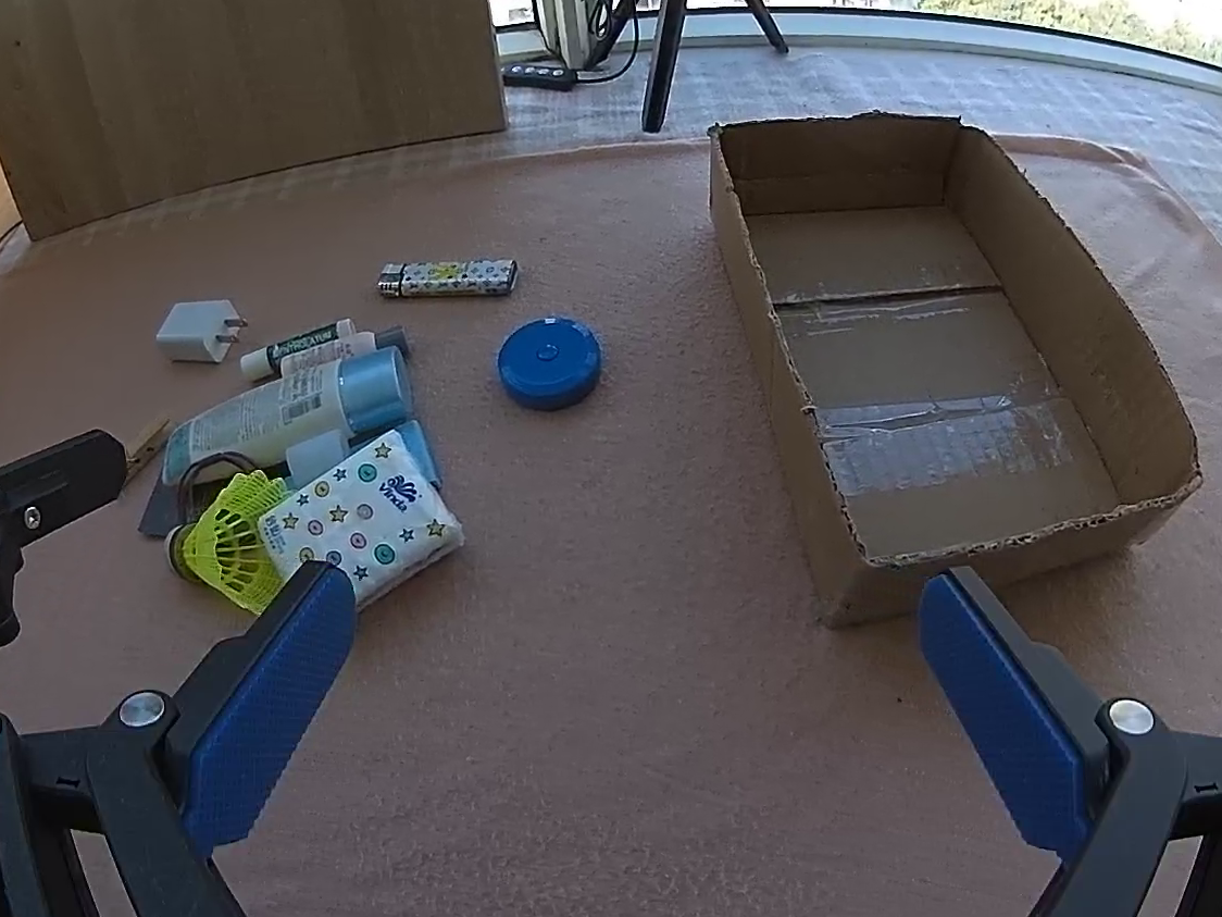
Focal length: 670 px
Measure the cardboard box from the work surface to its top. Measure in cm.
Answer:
6.6 centimetres
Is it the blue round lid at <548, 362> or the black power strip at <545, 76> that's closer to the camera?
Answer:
the blue round lid
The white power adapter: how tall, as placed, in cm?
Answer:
2.3 centimetres
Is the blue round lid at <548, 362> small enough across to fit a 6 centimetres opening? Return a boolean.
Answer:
true
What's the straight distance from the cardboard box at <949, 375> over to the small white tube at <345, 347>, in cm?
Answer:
30.7 centimetres
